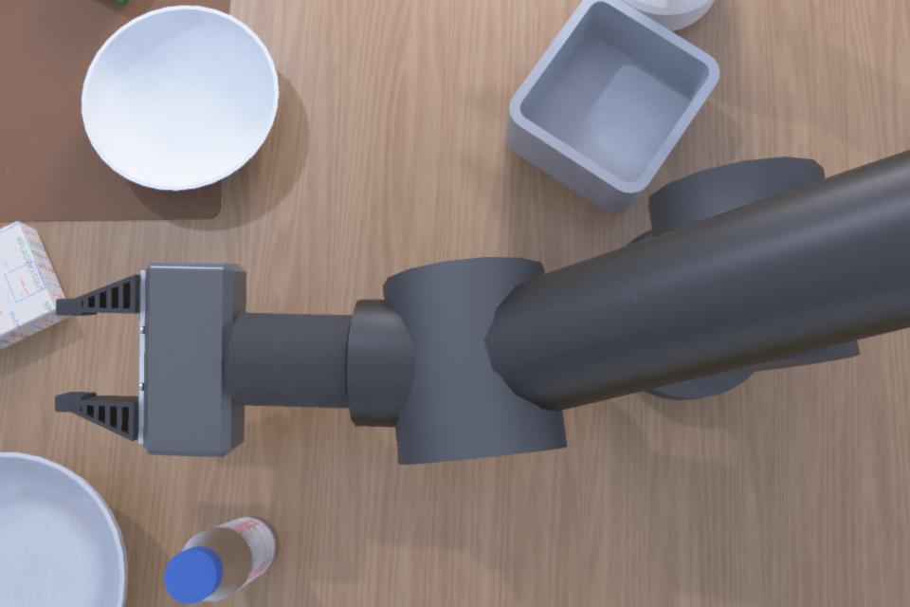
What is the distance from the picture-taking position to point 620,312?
0.377 m

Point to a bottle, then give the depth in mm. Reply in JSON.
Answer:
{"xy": [222, 560], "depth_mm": 460}

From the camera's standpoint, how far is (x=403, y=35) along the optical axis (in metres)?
0.641

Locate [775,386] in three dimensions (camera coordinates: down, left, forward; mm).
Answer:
(64, -247, 589)

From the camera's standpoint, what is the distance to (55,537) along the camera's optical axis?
0.567 m

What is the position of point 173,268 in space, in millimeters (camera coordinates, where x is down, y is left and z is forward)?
(-20, 166, 453)

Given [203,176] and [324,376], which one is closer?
[324,376]

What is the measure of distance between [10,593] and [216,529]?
202 mm

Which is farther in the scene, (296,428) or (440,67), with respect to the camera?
(440,67)

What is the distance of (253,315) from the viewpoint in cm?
46.1

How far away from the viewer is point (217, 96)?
62.6cm

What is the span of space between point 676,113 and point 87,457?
0.536 metres

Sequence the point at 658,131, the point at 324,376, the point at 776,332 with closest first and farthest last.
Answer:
the point at 776,332 < the point at 324,376 < the point at 658,131

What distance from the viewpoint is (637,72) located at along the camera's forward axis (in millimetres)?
631

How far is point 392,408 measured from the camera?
436 mm

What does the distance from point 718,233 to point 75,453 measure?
1.608 feet

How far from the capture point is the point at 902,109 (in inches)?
24.72

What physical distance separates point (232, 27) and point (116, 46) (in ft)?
0.305
